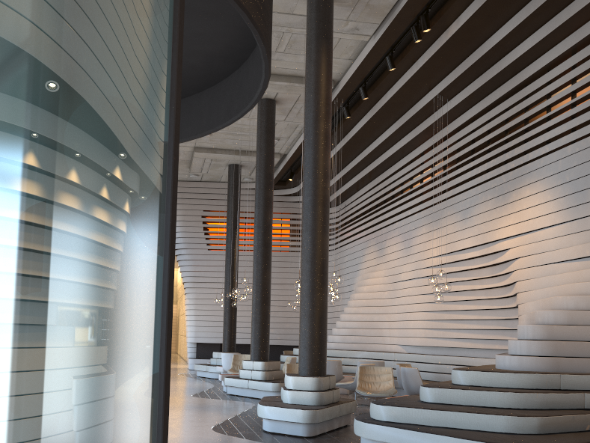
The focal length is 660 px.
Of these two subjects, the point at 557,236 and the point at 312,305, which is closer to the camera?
the point at 312,305

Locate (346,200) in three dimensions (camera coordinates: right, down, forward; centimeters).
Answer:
(157, -61, 2038)

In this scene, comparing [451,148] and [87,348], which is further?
[451,148]

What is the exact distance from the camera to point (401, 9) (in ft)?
32.4

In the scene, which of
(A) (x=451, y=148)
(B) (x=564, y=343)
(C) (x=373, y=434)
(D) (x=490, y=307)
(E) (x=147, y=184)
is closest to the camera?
(E) (x=147, y=184)

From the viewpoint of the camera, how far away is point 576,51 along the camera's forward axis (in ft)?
31.0

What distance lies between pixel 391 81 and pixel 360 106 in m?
1.41

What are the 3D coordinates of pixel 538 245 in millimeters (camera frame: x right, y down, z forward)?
(3554, 365, 9773)

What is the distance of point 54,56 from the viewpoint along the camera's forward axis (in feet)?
5.82

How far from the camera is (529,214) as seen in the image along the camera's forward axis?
10095 mm

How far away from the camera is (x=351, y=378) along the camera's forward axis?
14092mm

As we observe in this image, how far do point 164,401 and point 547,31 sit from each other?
895 centimetres

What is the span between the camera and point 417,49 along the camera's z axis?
36.7 feet

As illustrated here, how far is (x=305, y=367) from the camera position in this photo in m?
8.53

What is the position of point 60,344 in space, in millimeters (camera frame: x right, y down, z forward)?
(-614, 320, 1681)

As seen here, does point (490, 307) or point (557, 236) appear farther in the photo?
point (490, 307)

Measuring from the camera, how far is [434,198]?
44.4 ft

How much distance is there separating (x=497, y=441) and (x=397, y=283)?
9633mm

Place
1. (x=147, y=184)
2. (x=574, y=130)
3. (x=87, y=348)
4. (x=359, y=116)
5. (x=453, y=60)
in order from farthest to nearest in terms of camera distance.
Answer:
(x=359, y=116), (x=453, y=60), (x=574, y=130), (x=147, y=184), (x=87, y=348)

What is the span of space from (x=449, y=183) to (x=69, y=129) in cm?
1169

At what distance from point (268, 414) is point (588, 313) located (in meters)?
3.96

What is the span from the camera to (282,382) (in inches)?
480

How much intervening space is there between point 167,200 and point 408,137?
41.9 feet
